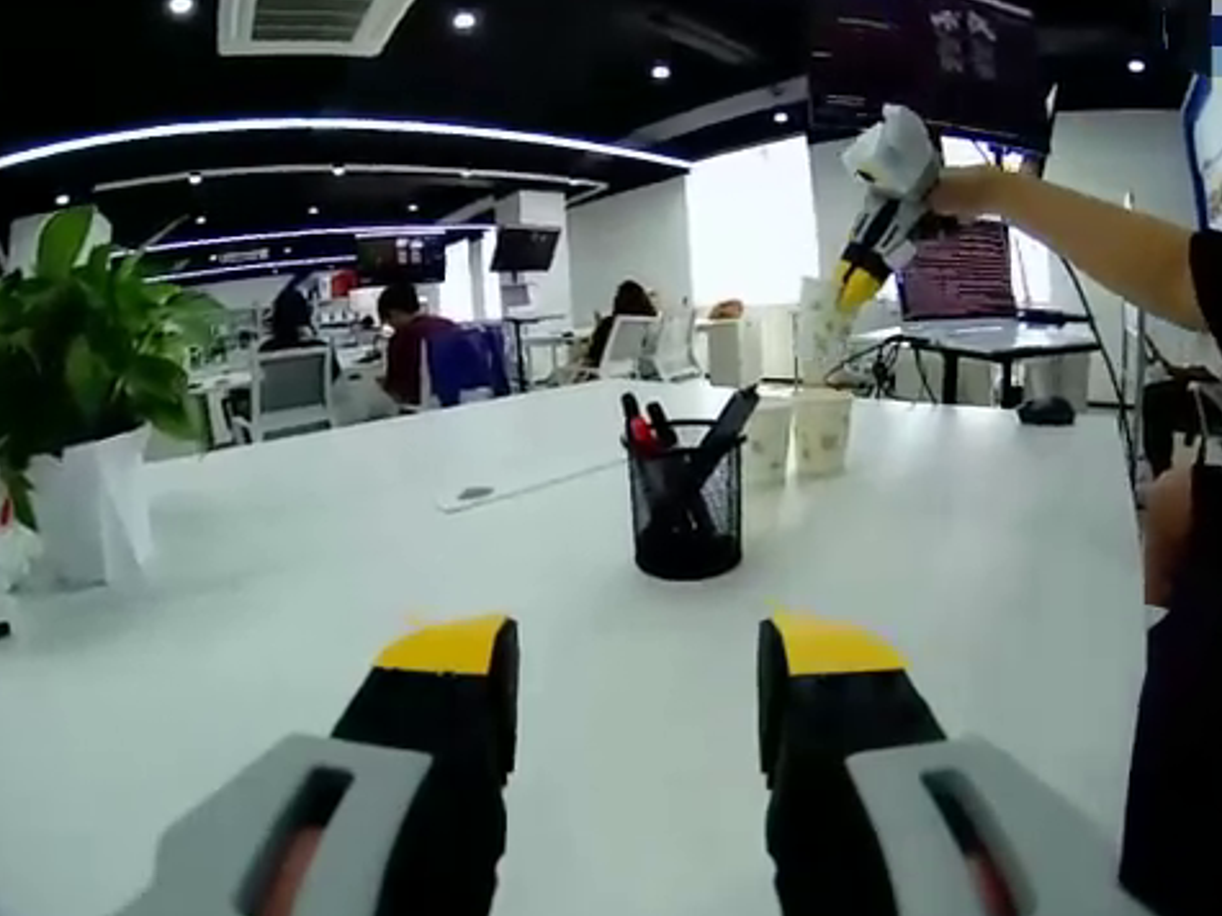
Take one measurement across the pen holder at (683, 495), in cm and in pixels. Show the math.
Physical size ≈ 7.5 cm
Opposite edges: (631, 500), (739, 500)
Size in the image = 739 - 631 = 108 px
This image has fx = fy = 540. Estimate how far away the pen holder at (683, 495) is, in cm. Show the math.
Depth = focal length · physical size / size in the image = 540 · 7.5 / 108 = 37.5 cm
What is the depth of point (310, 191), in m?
5.076
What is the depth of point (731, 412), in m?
0.349
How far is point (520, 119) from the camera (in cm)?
444.2
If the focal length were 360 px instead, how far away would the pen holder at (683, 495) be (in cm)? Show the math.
Depth = focal length · physical size / size in the image = 360 · 7.5 / 108 = 25.0 cm
